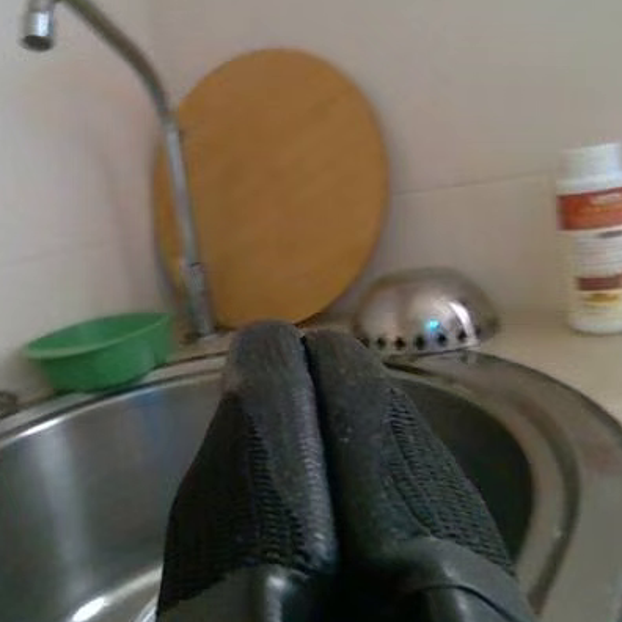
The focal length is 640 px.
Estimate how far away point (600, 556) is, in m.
0.223
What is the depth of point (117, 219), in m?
0.702
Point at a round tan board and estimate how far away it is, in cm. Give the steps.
Location: (283, 145)
Endpoints: (267, 51), (313, 314)
Size in pixels = sqrt((313 - 267)^2 + (314 - 51)^2) = 267 px
True size ≈ 27.7 cm
Depth = focal length * true size / size in pixels = 640 * 27.7 / 267 = 66.4 cm
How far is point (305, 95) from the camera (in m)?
0.631
